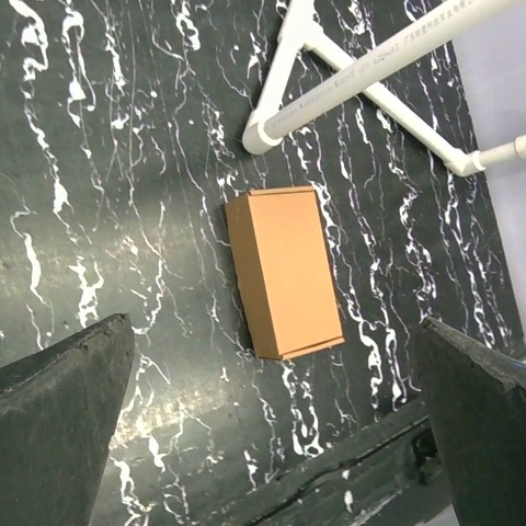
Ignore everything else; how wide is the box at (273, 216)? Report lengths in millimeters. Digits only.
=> 107
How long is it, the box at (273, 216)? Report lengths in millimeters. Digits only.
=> 182
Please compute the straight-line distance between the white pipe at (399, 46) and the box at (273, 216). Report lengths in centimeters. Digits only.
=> 21.3
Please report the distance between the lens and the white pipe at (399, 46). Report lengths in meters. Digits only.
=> 0.367
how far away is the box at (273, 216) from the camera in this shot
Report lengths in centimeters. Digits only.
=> 51.4
